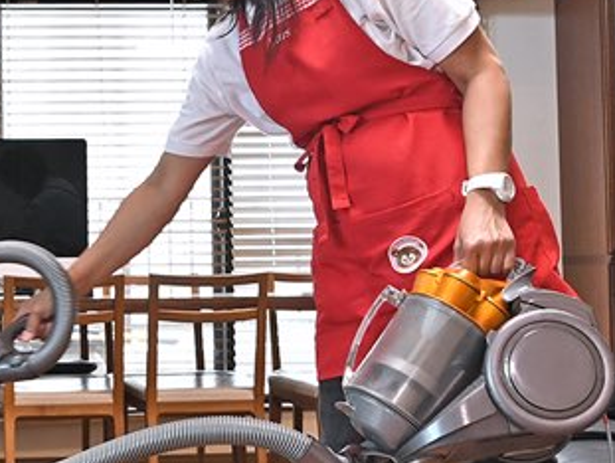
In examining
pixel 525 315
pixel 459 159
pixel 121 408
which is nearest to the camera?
pixel 525 315

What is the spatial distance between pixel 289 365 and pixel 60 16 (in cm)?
179

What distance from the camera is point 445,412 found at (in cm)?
136

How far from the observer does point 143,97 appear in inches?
210

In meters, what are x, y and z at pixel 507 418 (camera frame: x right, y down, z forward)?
(0.21, 0.20, 1.34)

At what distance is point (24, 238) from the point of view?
15.3 feet

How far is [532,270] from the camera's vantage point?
149 centimetres

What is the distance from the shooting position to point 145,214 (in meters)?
1.79

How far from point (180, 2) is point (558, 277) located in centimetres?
406

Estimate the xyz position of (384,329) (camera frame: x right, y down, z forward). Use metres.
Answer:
(0.09, 0.12, 1.49)

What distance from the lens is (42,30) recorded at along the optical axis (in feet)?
17.2

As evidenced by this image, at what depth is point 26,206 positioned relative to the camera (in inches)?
185

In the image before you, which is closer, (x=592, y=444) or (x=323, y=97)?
(x=323, y=97)

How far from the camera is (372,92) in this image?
160 centimetres

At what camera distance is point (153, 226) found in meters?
1.79

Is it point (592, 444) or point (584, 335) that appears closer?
point (584, 335)

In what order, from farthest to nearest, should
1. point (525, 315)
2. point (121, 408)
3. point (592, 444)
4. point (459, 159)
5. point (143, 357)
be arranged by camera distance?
1. point (143, 357)
2. point (121, 408)
3. point (592, 444)
4. point (459, 159)
5. point (525, 315)

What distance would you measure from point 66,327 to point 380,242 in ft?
1.36

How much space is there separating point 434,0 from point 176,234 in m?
3.83

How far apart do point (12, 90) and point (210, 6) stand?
3.03ft

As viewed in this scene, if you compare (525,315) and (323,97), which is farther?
(323,97)

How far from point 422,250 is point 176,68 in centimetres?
394

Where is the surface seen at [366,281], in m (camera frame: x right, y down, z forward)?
(0.08, 0.07, 1.62)
